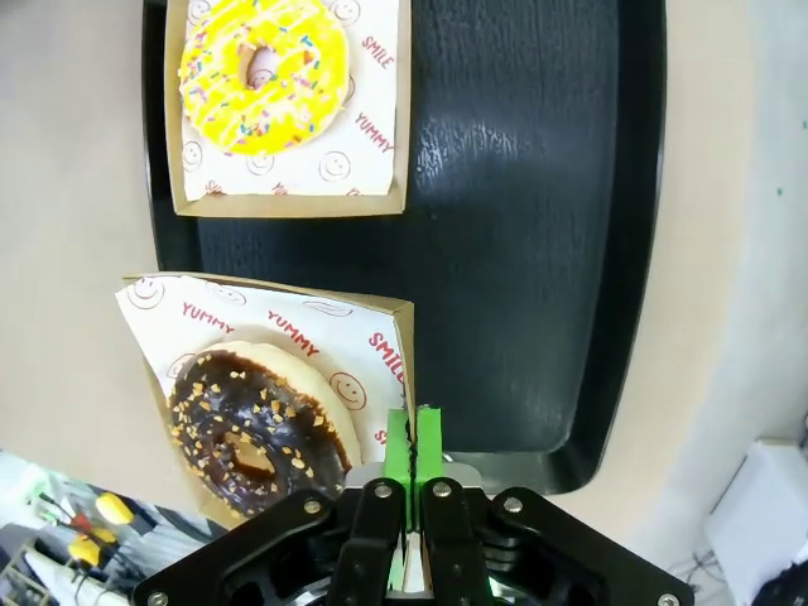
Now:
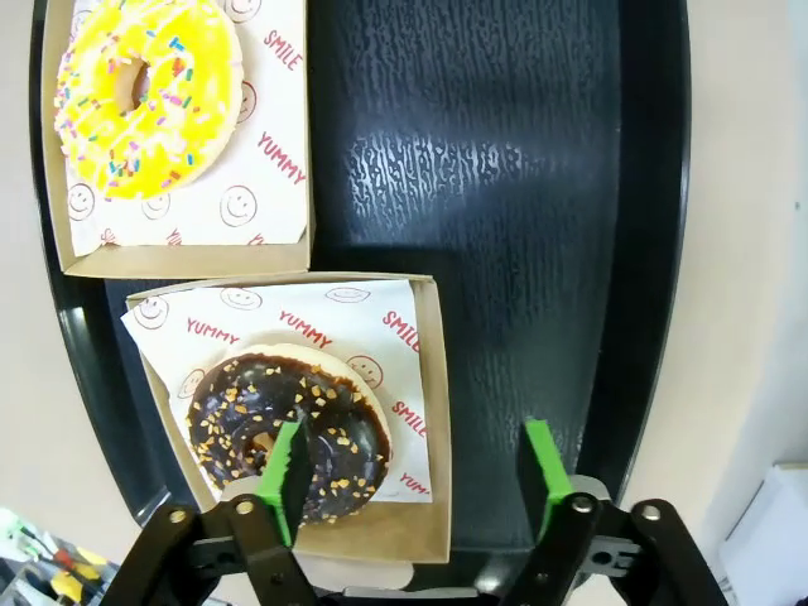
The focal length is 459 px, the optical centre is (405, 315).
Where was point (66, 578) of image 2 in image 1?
[83, 542]
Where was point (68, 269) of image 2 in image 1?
[181, 210]
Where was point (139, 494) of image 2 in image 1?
hidden
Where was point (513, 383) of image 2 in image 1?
[537, 306]
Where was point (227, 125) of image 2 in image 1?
[338, 105]
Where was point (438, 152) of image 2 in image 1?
[489, 133]
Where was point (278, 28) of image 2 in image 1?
[374, 35]
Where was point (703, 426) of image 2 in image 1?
[681, 350]
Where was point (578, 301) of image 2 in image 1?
[585, 244]
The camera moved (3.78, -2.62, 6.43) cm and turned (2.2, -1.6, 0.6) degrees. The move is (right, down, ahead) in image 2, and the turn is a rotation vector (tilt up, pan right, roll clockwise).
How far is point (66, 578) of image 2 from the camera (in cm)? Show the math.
Match in image 1: (83, 542)
Lens distortion: too large to triangulate
Estimated depth ≈ 57.4 cm
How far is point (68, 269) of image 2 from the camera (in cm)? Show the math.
Match in image 1: (181, 210)
Lens distortion: too large to triangulate
Estimated depth ≈ 17.1 cm
